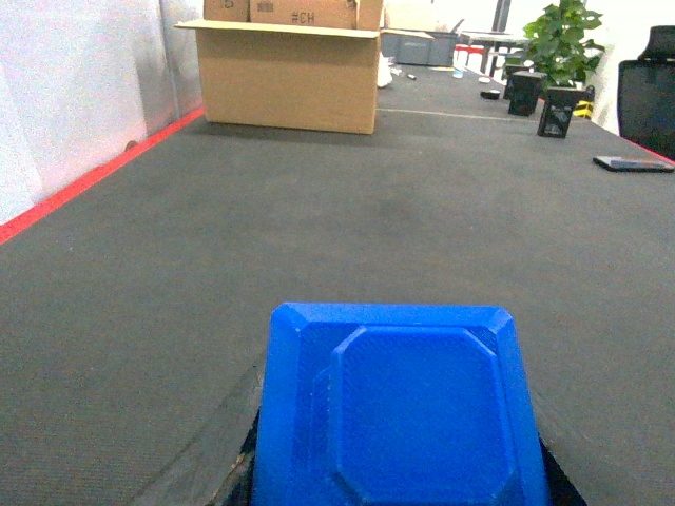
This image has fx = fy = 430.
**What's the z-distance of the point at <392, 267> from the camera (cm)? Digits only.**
56

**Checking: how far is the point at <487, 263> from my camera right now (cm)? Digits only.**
58

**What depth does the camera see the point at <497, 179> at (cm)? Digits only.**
90

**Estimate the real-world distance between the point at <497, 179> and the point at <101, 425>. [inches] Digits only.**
32

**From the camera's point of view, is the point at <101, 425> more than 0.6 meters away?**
No.

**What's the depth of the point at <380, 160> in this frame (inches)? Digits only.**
38

